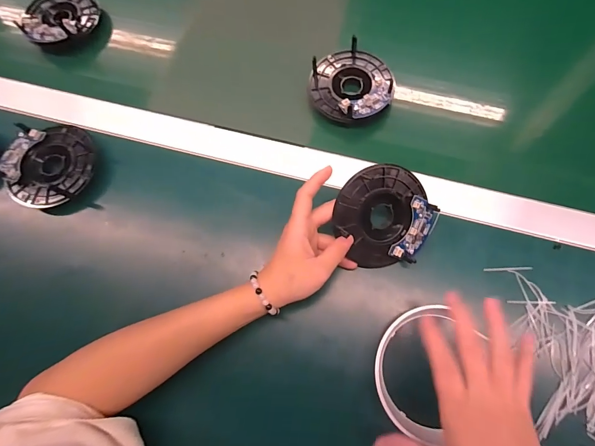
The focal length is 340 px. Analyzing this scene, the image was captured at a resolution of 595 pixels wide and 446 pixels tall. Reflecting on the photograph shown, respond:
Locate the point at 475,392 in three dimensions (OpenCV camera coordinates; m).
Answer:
(0.125, 0.119, 0.225)

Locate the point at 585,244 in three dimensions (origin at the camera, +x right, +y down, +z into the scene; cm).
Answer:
(30.7, 2.3, 33.1)

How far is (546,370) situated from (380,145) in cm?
30.3

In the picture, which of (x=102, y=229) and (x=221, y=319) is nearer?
(x=221, y=319)

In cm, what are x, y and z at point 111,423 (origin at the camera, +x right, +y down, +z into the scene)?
(-14.9, 16.2, 28.8)

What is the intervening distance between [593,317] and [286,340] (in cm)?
30.7

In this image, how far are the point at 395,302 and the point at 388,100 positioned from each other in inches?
9.06

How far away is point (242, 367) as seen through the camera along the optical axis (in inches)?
13.54

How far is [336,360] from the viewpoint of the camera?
336 millimetres

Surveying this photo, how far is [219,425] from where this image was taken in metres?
0.335

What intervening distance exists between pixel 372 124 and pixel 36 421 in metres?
0.420

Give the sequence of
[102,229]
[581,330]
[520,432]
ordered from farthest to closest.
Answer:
[102,229] > [581,330] > [520,432]

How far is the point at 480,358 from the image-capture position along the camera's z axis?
0.770 ft

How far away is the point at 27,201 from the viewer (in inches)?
16.07

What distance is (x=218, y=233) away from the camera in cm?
38.5

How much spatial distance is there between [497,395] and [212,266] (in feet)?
0.935

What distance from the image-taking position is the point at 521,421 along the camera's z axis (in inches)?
8.75

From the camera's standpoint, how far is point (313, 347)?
1.128 feet

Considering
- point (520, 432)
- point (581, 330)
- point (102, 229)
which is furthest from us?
point (102, 229)

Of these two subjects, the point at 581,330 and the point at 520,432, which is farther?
the point at 581,330

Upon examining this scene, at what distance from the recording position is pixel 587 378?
0.967ft

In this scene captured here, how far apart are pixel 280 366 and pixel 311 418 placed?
0.198ft

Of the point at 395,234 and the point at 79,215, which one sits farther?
the point at 79,215
